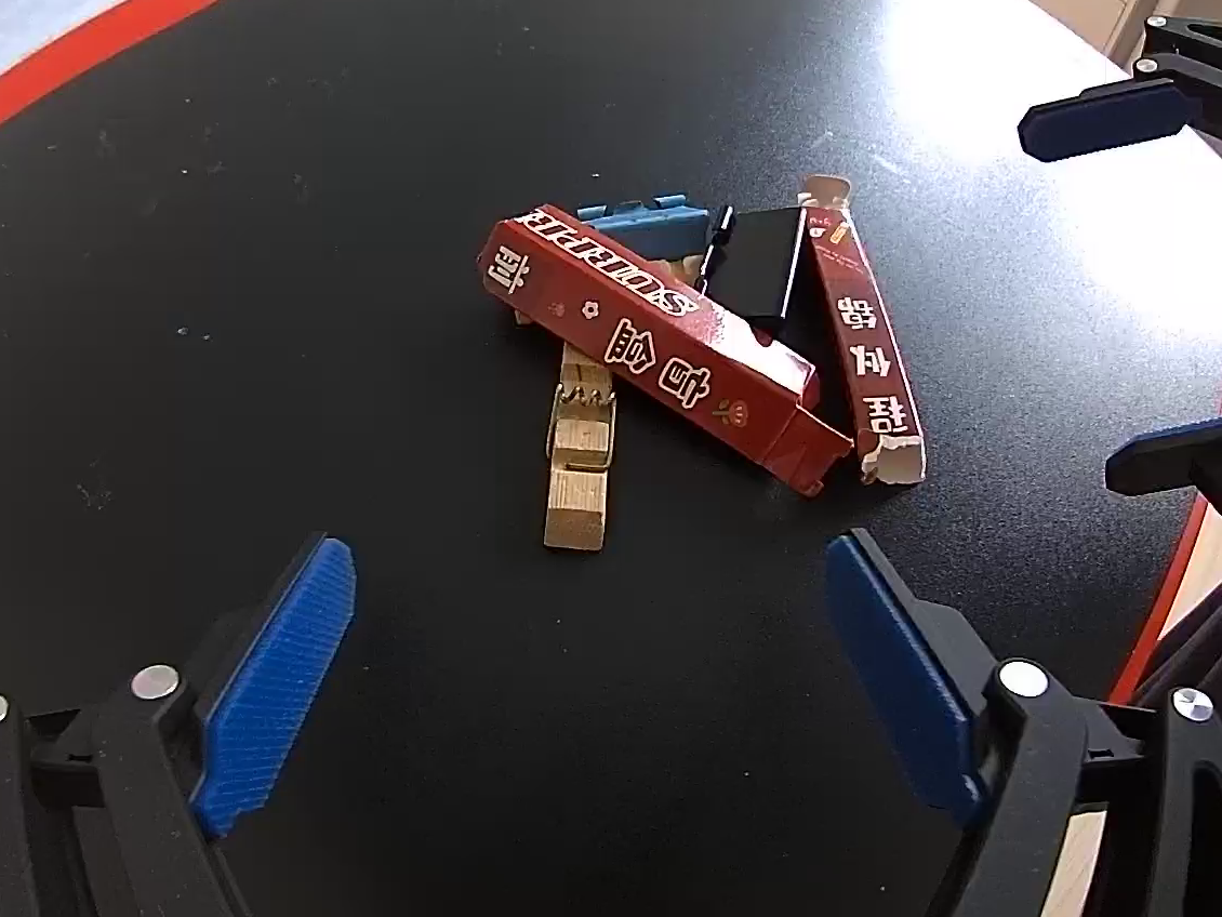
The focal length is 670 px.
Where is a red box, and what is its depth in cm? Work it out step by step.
Pixel: (656, 332)
Edges: (494, 229), (846, 453)
Size in pixels = √((846 - 494)² + (453 - 229)²) = 417 px
Actual size ≈ 9.4 cm
Depth = focal length × actual size / size in pixels = 670 × 9.4 / 417 = 15.1 cm
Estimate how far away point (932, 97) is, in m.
0.244
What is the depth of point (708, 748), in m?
0.113
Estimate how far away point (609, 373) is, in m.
0.150
